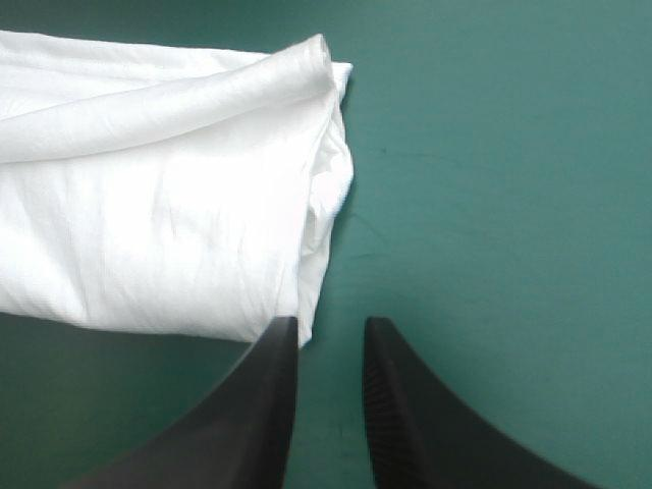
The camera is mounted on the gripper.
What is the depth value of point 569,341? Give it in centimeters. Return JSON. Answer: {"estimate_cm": 22.8}
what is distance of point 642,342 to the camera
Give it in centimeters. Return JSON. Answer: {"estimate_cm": 22.3}
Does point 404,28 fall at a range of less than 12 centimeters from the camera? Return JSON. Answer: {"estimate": false}
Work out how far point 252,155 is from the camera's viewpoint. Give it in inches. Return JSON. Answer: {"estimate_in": 10.2}
